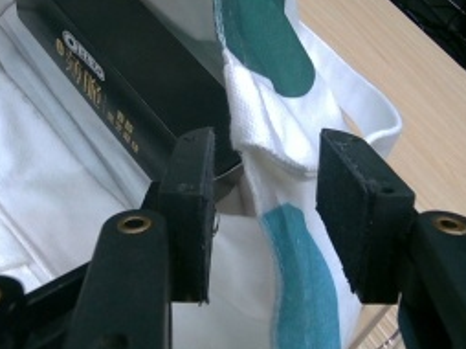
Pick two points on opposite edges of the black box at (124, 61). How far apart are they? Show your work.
Physical span ≈ 6.8 cm
Edge pixels: (83, 96), (166, 27)
Span in pixels = √((166 - 83)² + (96 - 27)²) = 108 px
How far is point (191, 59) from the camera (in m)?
0.23
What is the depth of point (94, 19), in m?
0.23
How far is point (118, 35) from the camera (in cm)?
22.6
